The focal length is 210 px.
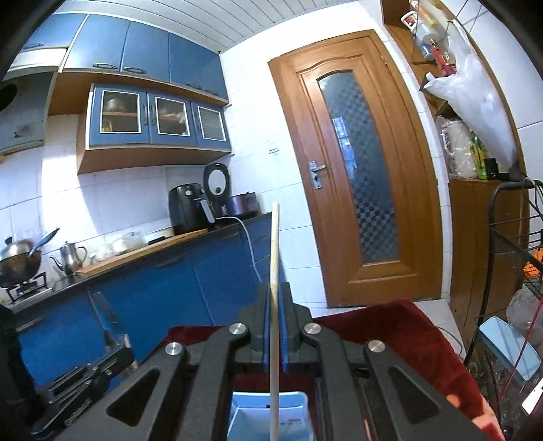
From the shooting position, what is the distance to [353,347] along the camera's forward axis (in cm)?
7.2

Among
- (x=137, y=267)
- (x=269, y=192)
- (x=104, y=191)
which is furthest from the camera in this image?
(x=269, y=192)

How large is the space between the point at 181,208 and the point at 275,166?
0.71 metres

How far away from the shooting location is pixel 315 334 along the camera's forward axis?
7.6 cm

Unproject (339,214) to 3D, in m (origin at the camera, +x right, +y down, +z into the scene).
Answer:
(0.426, -0.135, 1.267)

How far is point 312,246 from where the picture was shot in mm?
1433

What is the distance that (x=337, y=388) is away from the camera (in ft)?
0.16

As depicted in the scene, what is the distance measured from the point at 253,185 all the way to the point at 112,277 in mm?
1184

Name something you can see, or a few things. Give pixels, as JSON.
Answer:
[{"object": "pale blue holder", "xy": [251, 421]}]

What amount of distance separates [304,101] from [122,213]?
1.36 metres

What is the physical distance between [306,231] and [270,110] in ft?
3.00

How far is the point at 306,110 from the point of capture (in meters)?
1.18

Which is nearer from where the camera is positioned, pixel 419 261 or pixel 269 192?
pixel 419 261

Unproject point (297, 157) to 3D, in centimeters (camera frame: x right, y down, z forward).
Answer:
(16.6, -51.3, 129.7)

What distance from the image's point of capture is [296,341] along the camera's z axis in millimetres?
76

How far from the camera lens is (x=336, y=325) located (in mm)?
365

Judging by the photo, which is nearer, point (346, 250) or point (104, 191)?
point (104, 191)

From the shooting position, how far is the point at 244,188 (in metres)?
1.56
